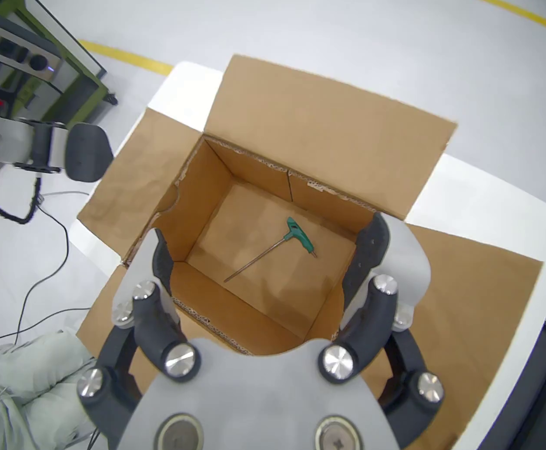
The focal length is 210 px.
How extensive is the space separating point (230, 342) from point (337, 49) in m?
1.579

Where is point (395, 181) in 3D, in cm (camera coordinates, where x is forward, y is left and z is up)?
(23.5, -14.0, 5.0)

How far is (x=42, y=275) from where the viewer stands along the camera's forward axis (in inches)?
45.06

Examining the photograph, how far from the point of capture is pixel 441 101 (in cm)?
101.6

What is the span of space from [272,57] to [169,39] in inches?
34.66

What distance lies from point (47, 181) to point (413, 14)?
8.846 ft

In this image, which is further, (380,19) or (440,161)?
(380,19)

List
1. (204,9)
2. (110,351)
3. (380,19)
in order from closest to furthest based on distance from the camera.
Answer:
(110,351) → (380,19) → (204,9)

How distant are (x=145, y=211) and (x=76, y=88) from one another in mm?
1831

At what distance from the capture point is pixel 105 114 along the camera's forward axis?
1384 mm

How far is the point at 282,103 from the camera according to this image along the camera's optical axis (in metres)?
0.265

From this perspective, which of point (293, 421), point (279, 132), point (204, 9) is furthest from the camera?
point (204, 9)

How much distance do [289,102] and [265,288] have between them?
32.0 cm

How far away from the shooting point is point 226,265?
1.388ft

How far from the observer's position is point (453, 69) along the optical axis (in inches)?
40.73

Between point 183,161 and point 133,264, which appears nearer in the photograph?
point 133,264

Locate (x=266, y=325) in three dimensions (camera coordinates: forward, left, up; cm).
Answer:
(34.5, 1.3, -16.7)

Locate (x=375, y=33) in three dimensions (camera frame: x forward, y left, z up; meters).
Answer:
(1.148, -0.626, 1.170)

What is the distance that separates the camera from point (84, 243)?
1.582 ft

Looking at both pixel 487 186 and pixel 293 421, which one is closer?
pixel 293 421

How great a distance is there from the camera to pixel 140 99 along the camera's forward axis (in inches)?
53.52

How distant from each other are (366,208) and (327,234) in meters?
0.155

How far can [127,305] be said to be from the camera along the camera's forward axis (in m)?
0.078
